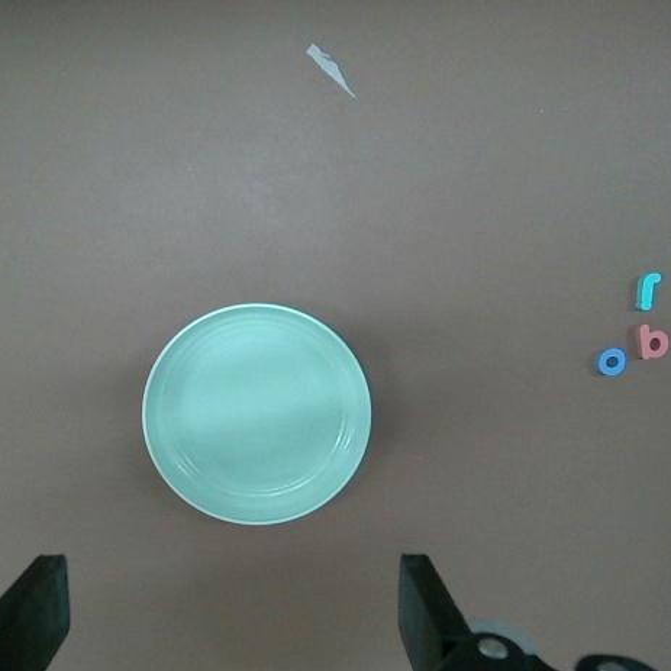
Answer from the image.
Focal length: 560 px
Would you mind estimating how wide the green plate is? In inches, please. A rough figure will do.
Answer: 8 inches
